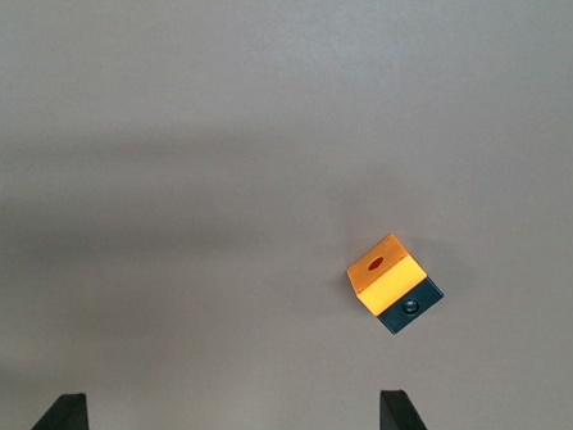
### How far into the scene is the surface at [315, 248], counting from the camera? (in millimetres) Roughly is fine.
approximately 597 millimetres

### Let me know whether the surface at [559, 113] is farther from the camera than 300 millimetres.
yes

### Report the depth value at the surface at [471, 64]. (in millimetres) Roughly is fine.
approximately 547 millimetres

